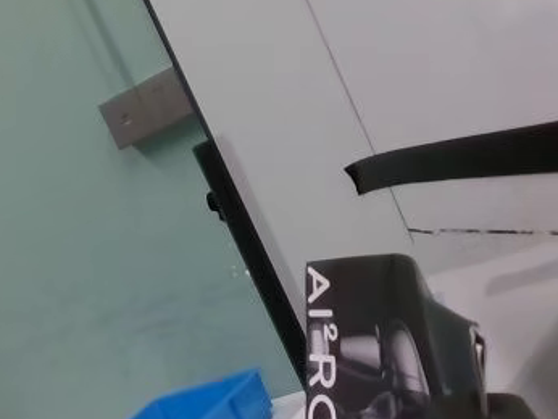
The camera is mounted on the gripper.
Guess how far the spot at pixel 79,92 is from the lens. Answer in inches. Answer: The spot at pixel 79,92 sits about 65.4in away.
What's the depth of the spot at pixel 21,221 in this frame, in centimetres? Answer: The depth is 179.6cm.
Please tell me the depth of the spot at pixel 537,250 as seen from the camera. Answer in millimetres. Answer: Around 343mm.
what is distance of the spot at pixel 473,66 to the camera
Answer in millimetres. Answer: It's 325mm away.
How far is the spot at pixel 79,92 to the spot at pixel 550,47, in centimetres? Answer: roughly 145.1cm
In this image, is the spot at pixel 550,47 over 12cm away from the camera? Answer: Yes
